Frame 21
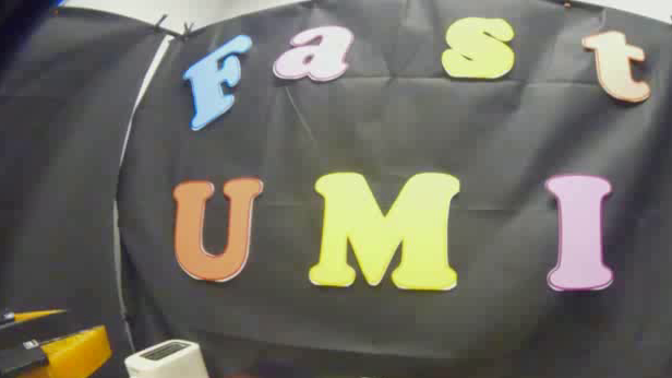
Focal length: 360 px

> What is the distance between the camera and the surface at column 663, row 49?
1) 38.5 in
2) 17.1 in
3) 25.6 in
3)
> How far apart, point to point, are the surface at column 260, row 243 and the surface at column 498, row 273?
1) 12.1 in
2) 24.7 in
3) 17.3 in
2)
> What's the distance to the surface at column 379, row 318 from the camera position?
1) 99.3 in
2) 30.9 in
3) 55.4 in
2)
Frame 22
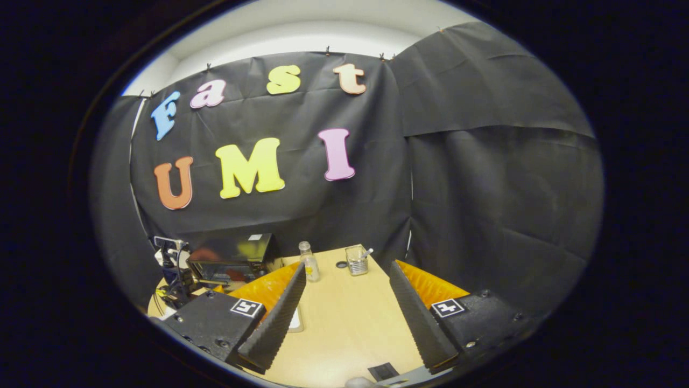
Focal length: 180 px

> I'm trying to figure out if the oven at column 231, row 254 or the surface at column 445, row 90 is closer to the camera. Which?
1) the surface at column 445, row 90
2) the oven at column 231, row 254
2)
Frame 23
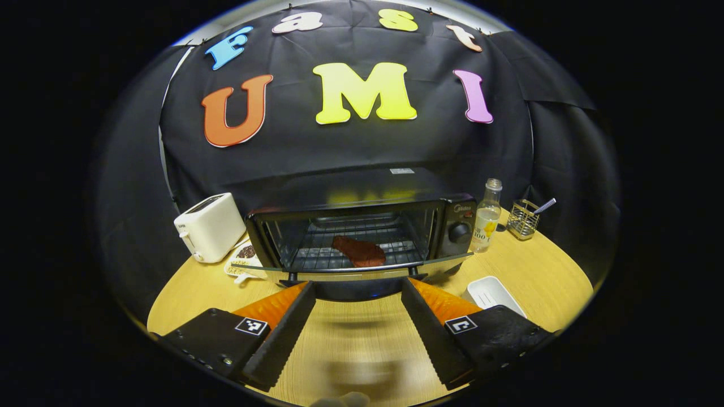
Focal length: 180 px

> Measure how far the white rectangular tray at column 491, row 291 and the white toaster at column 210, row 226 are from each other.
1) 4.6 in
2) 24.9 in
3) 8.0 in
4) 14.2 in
2)
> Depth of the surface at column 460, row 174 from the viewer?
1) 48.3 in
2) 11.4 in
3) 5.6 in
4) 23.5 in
4)
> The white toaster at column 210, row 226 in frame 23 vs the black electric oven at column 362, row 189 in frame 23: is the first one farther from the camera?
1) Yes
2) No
1)
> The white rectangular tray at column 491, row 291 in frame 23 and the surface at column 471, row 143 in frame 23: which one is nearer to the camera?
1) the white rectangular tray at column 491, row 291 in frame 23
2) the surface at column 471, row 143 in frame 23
1)
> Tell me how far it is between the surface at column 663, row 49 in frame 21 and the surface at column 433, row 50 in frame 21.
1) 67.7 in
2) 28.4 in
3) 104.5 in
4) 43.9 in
2)
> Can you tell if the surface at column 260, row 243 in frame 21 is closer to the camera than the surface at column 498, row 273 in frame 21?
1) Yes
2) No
2)
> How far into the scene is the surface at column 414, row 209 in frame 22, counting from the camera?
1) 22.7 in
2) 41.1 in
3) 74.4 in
2)
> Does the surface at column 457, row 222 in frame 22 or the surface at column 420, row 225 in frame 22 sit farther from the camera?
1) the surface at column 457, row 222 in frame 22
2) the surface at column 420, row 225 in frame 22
2)
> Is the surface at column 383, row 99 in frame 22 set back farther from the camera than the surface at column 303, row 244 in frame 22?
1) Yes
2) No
1)
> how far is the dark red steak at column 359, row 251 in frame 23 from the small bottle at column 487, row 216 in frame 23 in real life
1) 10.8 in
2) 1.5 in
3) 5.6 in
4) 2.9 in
1)
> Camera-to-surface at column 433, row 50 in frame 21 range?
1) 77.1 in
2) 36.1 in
2)
